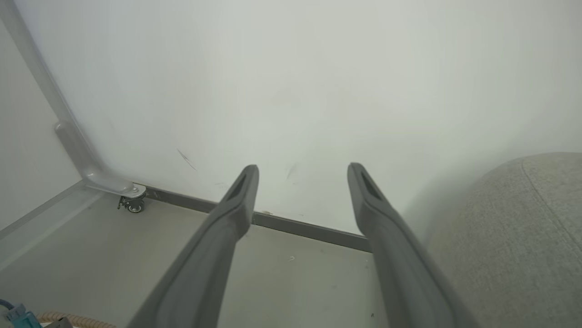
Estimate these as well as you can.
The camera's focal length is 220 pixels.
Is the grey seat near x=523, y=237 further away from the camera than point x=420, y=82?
no

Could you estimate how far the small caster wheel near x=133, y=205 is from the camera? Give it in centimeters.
60.6 centimeters

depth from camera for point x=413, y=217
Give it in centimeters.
41.8 centimeters

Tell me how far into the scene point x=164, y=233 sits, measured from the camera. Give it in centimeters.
56.5 centimeters

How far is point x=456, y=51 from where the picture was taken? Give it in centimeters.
26.0 centimeters

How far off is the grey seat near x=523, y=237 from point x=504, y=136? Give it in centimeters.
17.0 centimeters

